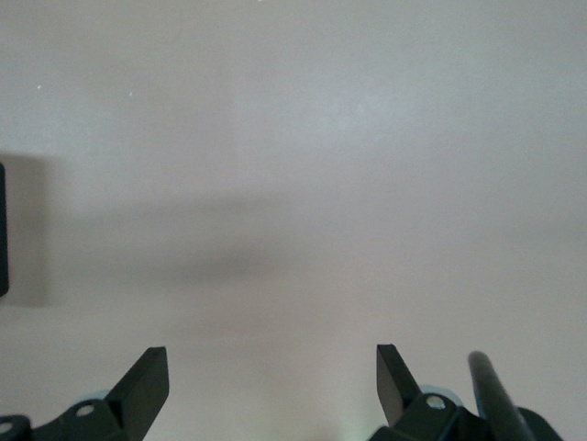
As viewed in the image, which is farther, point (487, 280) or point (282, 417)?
point (282, 417)

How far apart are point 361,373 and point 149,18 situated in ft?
2.212

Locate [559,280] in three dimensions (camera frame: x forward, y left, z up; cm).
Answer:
(60.3, -45.2, -10.1)

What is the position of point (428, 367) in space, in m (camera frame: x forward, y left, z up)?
(0.633, -0.239, -0.260)

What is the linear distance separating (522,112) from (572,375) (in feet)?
1.574

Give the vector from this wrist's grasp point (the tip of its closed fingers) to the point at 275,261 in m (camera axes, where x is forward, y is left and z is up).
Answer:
(0.431, 0.023, -0.006)

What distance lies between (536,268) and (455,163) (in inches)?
9.20

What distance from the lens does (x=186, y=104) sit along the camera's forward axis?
547mm

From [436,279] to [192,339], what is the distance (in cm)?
43.5

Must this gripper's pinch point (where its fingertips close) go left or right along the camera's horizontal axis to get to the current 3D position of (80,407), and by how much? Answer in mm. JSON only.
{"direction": "left", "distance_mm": 54}

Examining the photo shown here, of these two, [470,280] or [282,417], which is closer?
[470,280]

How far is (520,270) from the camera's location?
1.967 feet

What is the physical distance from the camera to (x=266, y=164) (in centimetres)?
56.5

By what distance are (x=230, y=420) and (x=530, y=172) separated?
0.676 metres

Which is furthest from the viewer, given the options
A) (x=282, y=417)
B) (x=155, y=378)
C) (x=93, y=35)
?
(x=282, y=417)

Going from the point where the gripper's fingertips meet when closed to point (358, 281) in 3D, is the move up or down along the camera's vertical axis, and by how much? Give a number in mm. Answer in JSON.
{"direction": "down", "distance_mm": 41}

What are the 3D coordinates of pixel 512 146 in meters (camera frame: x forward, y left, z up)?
(0.561, -0.345, 0.120)

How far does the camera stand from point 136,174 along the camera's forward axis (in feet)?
1.859

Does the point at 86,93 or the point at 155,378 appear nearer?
the point at 155,378

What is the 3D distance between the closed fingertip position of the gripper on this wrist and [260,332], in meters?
0.477

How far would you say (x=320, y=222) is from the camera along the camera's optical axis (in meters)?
0.583

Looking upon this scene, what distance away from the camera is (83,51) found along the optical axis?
1.743 feet

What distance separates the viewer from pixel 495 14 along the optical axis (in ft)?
1.718

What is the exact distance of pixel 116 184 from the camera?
0.570 m

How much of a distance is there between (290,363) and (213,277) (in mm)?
206

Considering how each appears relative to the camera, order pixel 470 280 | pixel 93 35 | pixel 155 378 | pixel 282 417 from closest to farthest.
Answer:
pixel 155 378
pixel 93 35
pixel 470 280
pixel 282 417

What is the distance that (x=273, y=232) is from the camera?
1.921 feet
